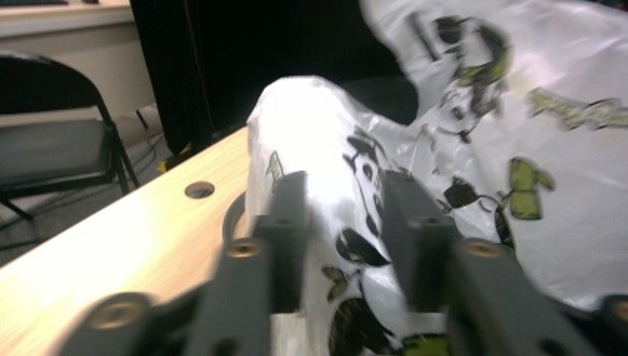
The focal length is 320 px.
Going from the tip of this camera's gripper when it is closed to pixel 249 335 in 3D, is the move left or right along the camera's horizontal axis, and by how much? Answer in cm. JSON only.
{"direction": "left", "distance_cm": 1.9}

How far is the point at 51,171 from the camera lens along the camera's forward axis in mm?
931

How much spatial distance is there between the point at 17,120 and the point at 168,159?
2.049ft

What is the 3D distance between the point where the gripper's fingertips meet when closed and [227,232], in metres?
0.37

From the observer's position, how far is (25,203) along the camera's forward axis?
140.6 cm

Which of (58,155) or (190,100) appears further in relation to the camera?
(190,100)

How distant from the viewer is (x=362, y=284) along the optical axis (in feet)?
0.30

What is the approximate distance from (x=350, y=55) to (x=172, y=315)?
130.4 centimetres

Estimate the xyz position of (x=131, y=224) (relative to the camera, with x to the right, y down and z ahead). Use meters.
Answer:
(-0.270, 0.068, 0.470)

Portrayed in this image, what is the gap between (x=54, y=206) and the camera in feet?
4.63

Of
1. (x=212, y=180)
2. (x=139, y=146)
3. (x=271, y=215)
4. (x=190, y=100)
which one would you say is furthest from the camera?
(x=139, y=146)

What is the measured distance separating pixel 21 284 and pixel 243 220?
27.3 cm

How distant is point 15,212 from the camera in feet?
4.20

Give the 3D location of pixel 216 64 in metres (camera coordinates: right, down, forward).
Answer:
(-0.471, -0.548, 1.545)

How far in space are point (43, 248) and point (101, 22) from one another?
1.33 meters

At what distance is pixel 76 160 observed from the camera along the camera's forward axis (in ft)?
3.21

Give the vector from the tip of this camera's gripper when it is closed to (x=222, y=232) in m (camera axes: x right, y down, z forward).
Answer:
(-0.138, 0.068, 0.336)

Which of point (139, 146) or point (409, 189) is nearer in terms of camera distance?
point (409, 189)

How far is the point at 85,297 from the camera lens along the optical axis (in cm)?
37.2

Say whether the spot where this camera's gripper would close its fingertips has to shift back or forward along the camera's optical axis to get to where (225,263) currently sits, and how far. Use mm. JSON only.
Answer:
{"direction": "back", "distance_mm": 48}

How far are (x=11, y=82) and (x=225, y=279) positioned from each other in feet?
3.33

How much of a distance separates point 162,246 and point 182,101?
124.3 cm

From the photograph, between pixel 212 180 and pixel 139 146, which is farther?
pixel 139 146

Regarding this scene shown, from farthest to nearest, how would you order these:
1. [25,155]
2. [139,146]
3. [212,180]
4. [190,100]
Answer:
1. [139,146]
2. [190,100]
3. [25,155]
4. [212,180]

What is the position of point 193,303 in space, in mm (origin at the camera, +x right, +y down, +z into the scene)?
(-25, 25, 65)

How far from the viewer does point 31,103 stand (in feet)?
2.66

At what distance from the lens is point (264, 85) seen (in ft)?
4.98
